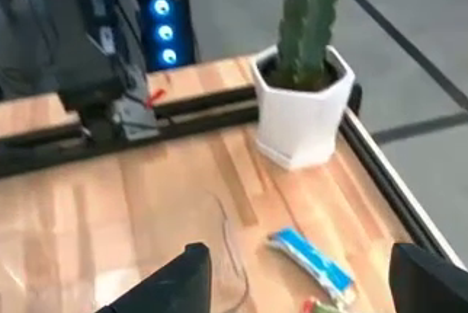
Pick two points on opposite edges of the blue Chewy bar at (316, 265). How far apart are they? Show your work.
Physical size ≈ 12.5 cm
Opposite edges: (278, 231), (353, 299)
Size in the image = √((353 - 278)² + (299 - 231)²) = 101 px
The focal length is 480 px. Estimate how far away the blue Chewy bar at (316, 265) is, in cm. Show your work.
Depth = focal length · physical size / size in the image = 480 · 12.5 / 101 = 59.4 cm
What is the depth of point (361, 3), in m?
2.784
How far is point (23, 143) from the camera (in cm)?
72.5
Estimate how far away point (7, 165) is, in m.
0.692
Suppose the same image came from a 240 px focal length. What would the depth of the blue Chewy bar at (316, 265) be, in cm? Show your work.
Depth = focal length · physical size / size in the image = 240 · 12.5 / 101 = 29.7 cm
